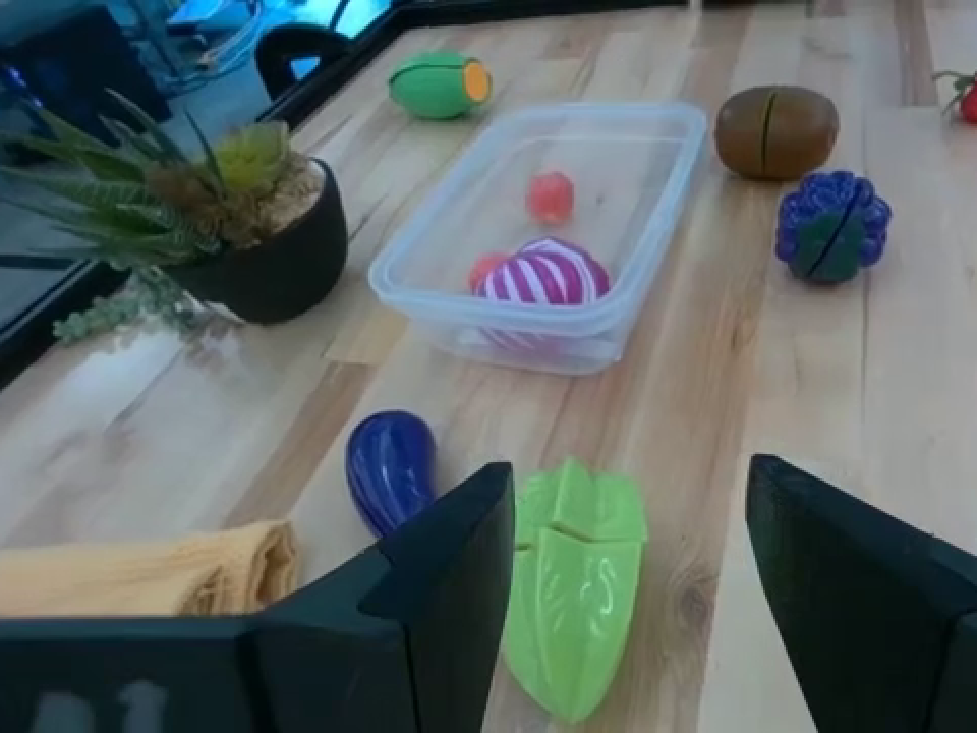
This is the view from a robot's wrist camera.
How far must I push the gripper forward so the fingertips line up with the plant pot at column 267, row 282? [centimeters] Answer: 23.5 centimeters
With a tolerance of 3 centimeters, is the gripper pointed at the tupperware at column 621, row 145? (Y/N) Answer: N
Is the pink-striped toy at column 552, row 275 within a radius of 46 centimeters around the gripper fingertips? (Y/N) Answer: Y
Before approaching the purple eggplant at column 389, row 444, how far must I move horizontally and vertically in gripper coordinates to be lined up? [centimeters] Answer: 7.8 centimeters left / 5.5 centimeters down
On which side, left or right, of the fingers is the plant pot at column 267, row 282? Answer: left
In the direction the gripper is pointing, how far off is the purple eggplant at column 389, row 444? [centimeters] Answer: 13.0 centimeters
